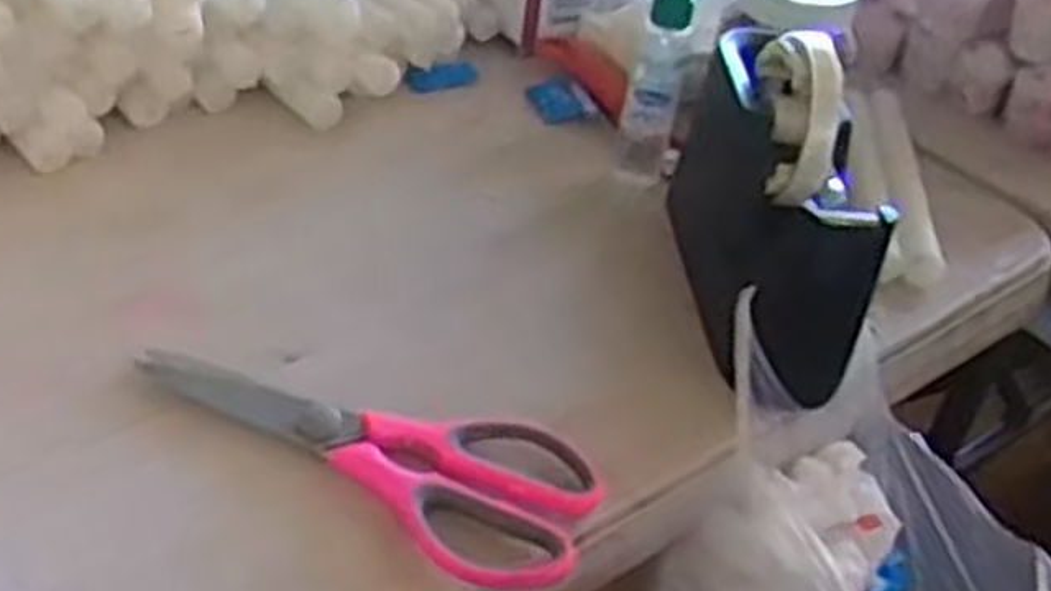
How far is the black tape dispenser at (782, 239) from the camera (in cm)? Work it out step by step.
Opposite edges: (808, 46), (710, 352)
Actual span ≈ 15.7 cm
Span in pixels = sqrt((808 - 710)^2 + (352 - 46)^2) = 321 px
Focal length ≈ 1290 px
Distance from the camera = focal length * actual span / span in pixels = 1290 * 15.7 / 321 = 63.1 cm
